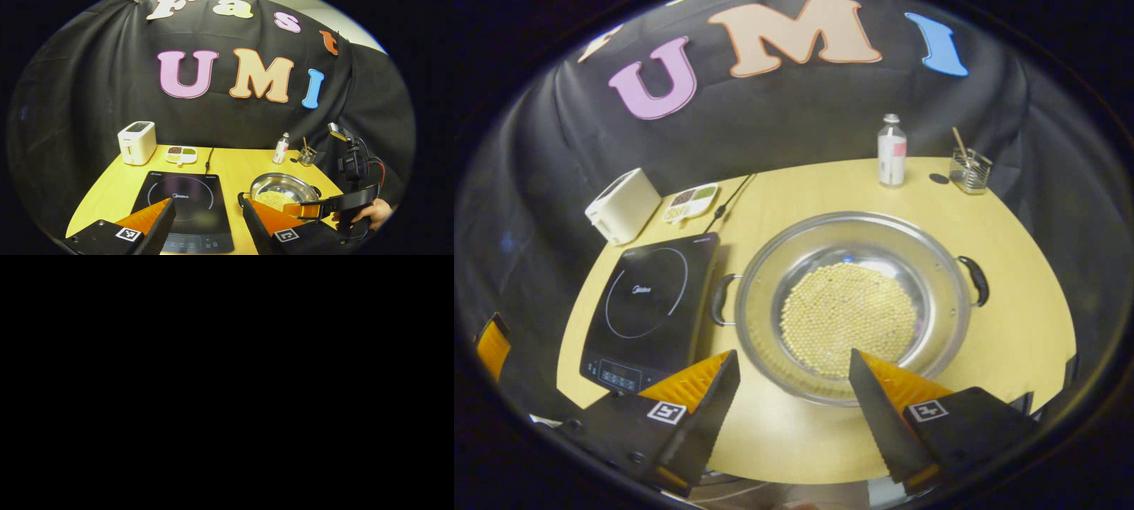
Query: How far away does the bench near 236,166 sit from the point where this was shot?
Result: From where the picture was taken, the bench near 236,166 is about 25.2 in away.
Query: How far away does pixel 185,117 sit from the point where this was shot?
Result: From where the picture was taken, pixel 185,117 is about 27.9 in away.
Query: How far away does pixel 294,231 sit from the point where this was shot?
Result: From where the picture was taken, pixel 294,231 is about 2.3 in away.
Query: How far away does pixel 251,45 sit from the point where this was shot?
Result: From where the picture was taken, pixel 251,45 is about 24.4 in away.
Query: How far away does pixel 203,164 sit from the point where this was shot?
Result: From where the picture was taken, pixel 203,164 is about 24.3 in away.
Query: How far away does pixel 156,114 sit from the point where this was shot?
Result: From where the picture was taken, pixel 156,114 is about 26.7 in away.
Query: How far does the bench near 236,166 sit from pixel 245,206?
Result: A string stretched from pixel 245,206 to the bench near 236,166 would measure 20.6 in.
